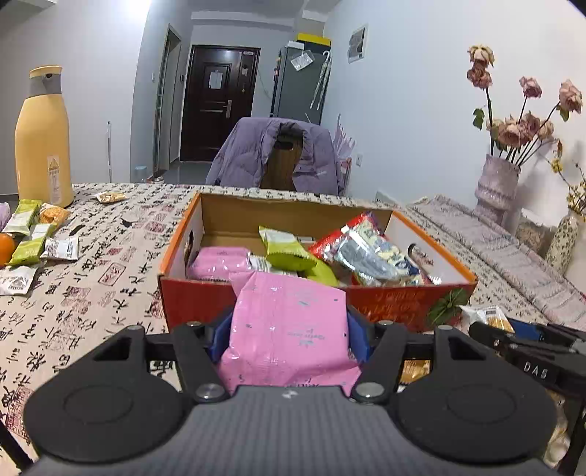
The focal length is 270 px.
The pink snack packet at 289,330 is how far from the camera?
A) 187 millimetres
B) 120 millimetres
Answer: B) 120 millimetres
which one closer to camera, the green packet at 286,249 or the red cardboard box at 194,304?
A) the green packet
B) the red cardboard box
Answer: B) the red cardboard box
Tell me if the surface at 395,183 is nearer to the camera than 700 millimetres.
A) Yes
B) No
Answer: B) No
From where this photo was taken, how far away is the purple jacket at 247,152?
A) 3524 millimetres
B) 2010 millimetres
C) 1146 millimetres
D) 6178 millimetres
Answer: C) 1146 millimetres
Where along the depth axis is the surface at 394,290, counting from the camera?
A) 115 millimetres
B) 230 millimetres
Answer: B) 230 millimetres
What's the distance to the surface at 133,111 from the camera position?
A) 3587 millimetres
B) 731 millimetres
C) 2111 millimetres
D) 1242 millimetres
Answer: C) 2111 millimetres
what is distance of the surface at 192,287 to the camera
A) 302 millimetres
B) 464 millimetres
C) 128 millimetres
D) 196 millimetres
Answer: D) 196 millimetres
